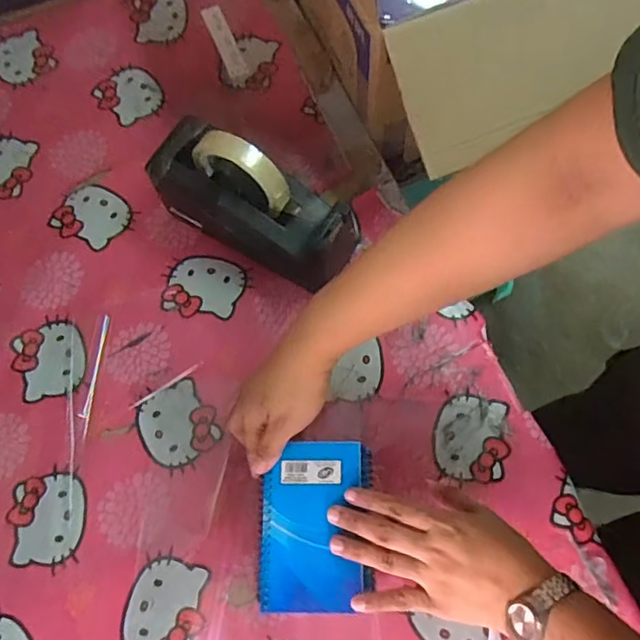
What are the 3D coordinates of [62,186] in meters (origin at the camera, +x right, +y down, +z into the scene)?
(-0.293, -0.152, 0.620)

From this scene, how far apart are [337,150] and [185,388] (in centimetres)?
31.3

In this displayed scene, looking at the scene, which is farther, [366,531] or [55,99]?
[55,99]

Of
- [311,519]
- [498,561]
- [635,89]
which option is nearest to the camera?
[635,89]

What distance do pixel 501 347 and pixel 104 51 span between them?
1053mm

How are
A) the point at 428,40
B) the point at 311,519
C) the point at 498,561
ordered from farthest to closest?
the point at 428,40
the point at 311,519
the point at 498,561

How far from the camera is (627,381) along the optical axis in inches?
22.76

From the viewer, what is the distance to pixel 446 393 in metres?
0.536

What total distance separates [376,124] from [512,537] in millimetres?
441

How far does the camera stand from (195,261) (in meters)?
0.586

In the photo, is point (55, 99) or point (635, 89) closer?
point (635, 89)

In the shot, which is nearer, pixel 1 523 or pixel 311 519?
pixel 311 519

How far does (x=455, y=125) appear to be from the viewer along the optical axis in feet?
1.690

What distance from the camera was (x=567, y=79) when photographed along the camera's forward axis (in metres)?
0.532

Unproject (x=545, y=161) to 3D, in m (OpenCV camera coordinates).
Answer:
(0.135, -0.095, 0.325)

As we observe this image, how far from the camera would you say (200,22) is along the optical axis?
688 mm

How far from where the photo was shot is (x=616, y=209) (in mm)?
325

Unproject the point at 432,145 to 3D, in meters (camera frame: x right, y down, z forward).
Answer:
(0.105, -0.163, 0.510)

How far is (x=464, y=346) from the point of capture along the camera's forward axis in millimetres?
554

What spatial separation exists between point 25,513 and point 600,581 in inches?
20.52

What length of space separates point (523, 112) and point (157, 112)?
0.412 metres

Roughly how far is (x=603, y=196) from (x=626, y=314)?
1091 mm

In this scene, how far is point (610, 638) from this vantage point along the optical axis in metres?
0.345
